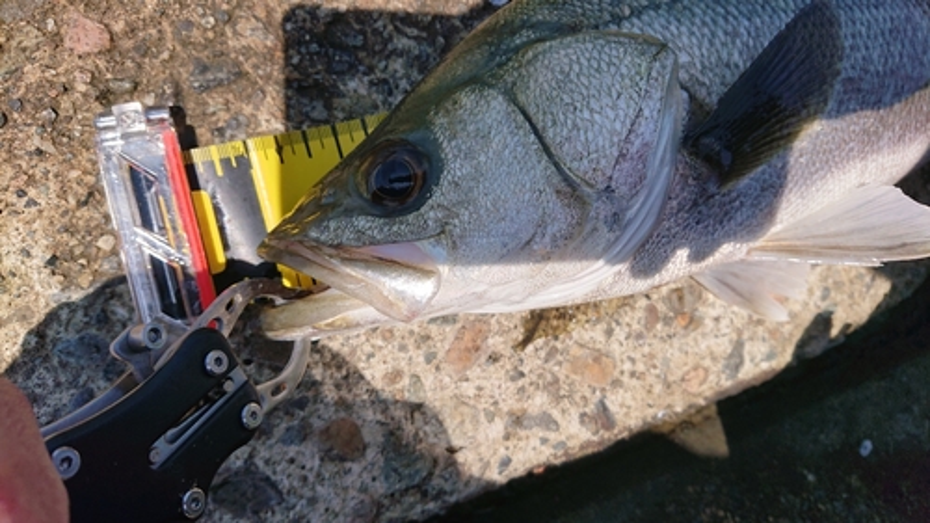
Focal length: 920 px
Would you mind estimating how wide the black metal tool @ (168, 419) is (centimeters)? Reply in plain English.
I'd say 5.2 cm.
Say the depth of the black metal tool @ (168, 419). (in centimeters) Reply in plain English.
It's 29.6 cm away.
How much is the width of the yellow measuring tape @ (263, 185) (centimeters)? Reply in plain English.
I'd say 6.2 cm.
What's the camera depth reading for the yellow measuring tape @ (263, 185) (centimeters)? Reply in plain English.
About 35.1 cm.
